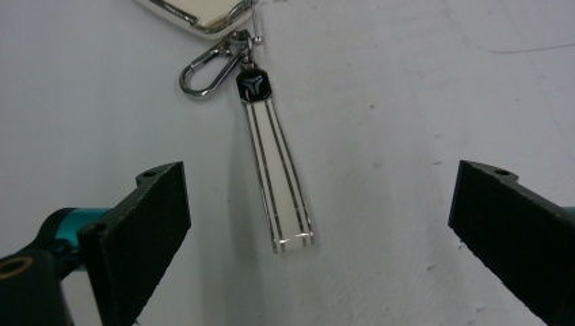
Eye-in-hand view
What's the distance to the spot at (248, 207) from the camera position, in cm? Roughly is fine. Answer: 14 centimeters
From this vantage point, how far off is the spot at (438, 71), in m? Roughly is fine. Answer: 0.16 meters
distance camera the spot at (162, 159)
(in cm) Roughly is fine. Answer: 14 centimeters
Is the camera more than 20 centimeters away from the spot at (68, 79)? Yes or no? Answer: no
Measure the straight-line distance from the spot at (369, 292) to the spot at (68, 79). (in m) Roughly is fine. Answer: 0.18 meters
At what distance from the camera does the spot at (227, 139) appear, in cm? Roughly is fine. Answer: 15 centimeters
